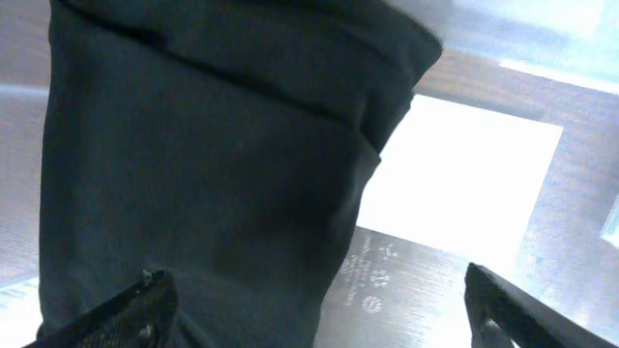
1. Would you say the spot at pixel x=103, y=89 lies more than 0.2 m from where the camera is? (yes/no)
no
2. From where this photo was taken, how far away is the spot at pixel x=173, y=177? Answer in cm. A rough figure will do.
about 16 cm
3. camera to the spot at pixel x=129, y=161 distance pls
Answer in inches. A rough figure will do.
about 7 in
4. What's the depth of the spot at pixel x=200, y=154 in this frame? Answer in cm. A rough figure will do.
about 16 cm
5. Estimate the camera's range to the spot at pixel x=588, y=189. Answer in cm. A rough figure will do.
about 15 cm
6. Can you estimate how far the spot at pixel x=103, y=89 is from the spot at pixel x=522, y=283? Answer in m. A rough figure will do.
about 0.24 m
